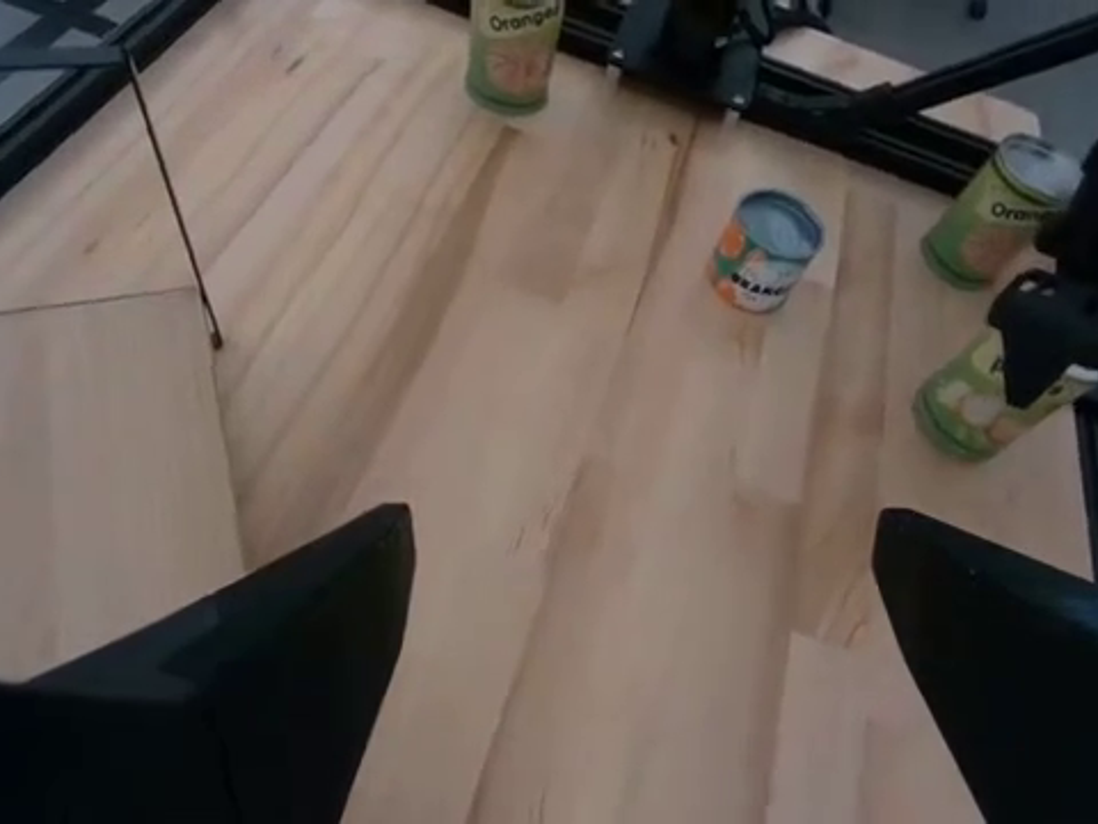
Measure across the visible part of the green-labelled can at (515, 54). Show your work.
True size: about 6.2 cm
Opposite edges: (470, 51), (552, 58)
Size in the image = sqrt((552 - 470)^2 + (58 - 51)^2) = 82 px
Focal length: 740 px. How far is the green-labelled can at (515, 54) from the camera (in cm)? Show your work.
Distance from the camera = focal length * true size / size in the image = 740 * 6.2 / 82 = 56.0 cm
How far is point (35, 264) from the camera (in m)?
0.430
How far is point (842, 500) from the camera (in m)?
0.465
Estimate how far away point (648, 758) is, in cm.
36.2
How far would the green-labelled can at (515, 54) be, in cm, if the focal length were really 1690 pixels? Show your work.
Distance from the camera = focal length * true size / size in the image = 1690 * 6.2 / 82 = 127.8 cm
